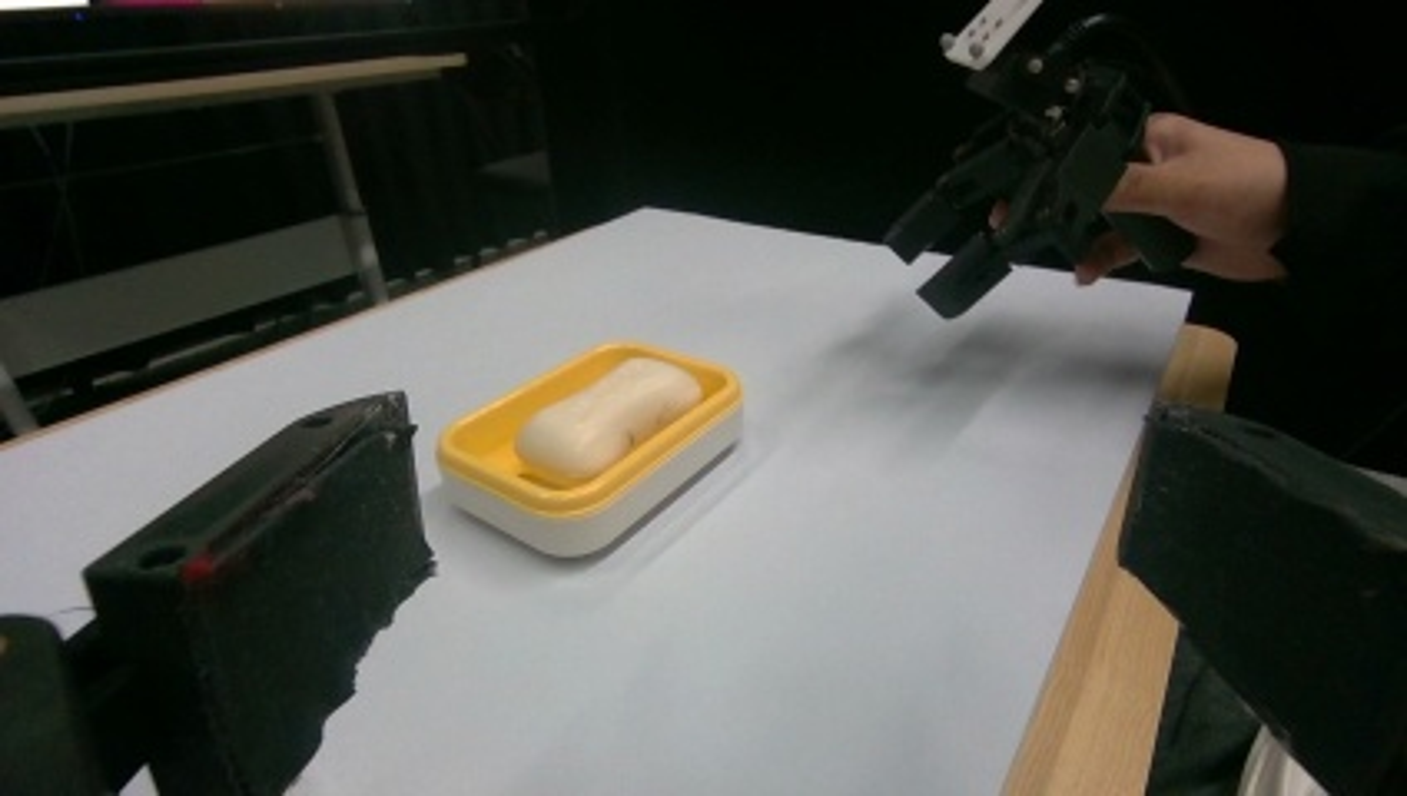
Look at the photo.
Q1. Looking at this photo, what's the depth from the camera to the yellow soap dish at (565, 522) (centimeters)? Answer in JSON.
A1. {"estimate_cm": 27.8}

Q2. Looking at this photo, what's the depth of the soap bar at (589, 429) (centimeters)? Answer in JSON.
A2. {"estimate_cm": 31.1}

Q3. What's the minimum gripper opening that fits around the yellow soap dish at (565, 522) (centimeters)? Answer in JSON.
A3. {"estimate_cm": 13.5}

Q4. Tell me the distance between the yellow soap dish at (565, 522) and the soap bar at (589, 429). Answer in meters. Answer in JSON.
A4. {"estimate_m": 0.048}

